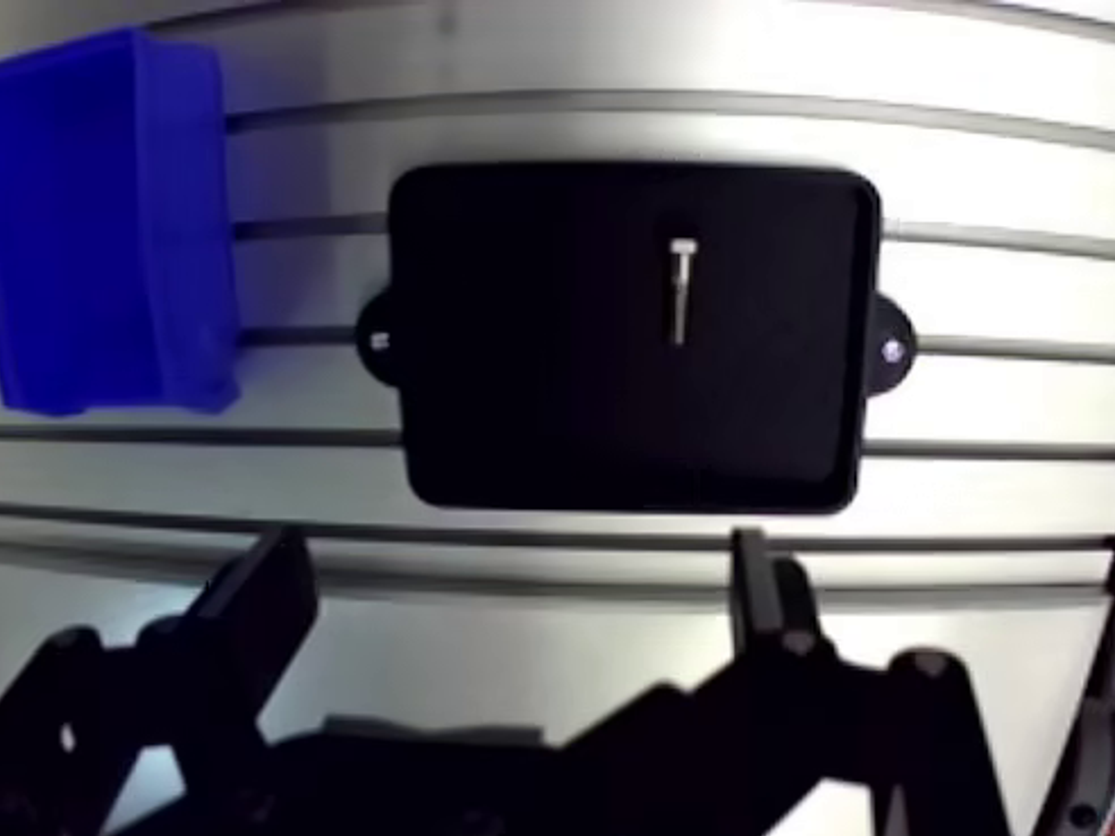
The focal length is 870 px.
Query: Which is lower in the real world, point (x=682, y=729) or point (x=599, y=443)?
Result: point (x=599, y=443)
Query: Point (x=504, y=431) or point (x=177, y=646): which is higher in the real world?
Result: point (x=177, y=646)
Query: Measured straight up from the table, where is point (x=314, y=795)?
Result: ~29.4 centimetres
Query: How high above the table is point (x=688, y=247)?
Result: ~1.9 centimetres
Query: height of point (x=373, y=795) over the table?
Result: ~29.2 centimetres
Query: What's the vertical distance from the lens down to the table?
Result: ~36.2 centimetres
